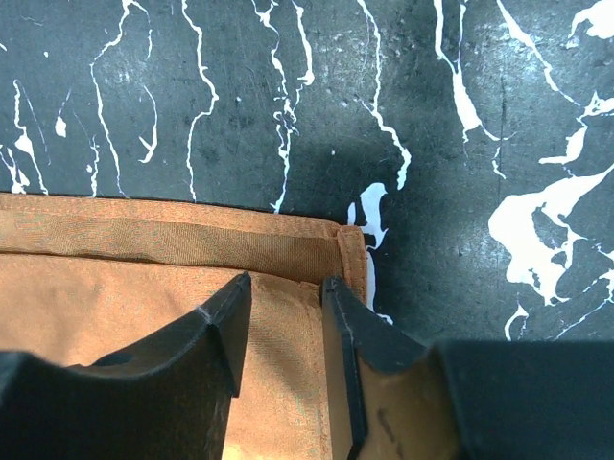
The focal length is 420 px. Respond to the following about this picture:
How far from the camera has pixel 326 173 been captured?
139 millimetres

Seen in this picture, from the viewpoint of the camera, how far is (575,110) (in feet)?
0.376

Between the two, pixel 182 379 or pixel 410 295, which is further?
pixel 410 295

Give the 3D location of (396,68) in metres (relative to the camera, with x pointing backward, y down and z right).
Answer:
(-0.122, -0.047, 0.026)

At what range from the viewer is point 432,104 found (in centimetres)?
12.3

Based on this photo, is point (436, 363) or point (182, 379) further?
point (182, 379)

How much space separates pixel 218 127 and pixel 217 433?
0.095 meters

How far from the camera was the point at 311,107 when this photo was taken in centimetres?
13.2

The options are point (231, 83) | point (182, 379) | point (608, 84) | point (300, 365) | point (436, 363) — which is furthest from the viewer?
point (300, 365)

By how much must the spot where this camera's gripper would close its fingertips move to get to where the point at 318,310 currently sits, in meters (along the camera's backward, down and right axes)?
(-0.006, 0.011, 0.013)

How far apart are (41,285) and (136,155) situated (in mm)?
88

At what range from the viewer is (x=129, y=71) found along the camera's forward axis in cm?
14.4

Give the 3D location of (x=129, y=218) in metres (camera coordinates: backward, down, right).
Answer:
(-0.164, -0.005, -0.070)

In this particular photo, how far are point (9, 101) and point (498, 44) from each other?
0.175 meters

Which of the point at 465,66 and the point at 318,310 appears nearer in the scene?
the point at 465,66

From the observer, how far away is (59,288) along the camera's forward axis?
18.9 cm

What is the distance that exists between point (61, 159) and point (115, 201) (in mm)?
28

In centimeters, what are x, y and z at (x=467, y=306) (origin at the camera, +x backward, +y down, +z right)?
(-14.3, 2.6, 5.5)

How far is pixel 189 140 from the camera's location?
14.7cm

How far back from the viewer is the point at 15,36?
0.150 metres

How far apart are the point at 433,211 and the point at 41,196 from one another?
15.6cm

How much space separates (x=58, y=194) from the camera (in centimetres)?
17.2

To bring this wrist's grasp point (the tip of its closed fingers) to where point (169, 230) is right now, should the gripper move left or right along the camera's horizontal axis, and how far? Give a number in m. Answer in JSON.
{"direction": "left", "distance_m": 0.045}

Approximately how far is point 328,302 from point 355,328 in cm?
2.8

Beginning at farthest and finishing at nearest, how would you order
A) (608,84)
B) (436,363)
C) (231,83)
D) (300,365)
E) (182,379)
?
(300,365)
(231,83)
(608,84)
(182,379)
(436,363)

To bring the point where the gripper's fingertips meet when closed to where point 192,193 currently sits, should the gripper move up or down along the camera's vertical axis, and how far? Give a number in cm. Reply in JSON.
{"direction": "up", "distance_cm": 3.3}

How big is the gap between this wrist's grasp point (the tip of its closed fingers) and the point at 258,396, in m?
0.062
